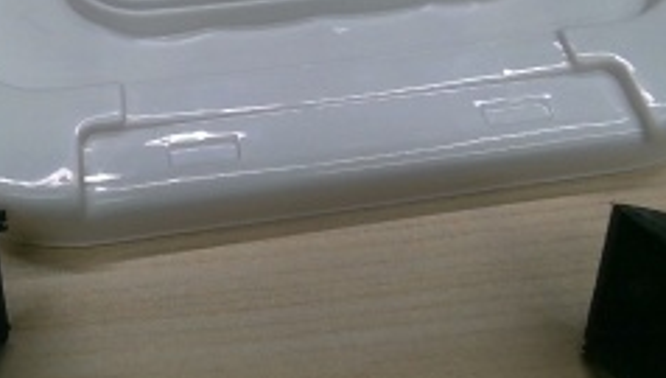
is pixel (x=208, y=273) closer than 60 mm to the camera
No

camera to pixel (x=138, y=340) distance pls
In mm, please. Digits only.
96

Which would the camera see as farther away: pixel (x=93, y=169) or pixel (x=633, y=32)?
pixel (x=633, y=32)

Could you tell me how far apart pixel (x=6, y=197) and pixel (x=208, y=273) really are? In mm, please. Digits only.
36

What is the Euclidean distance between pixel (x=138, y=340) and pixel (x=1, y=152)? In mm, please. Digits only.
38

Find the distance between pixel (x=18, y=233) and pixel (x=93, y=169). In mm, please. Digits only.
19

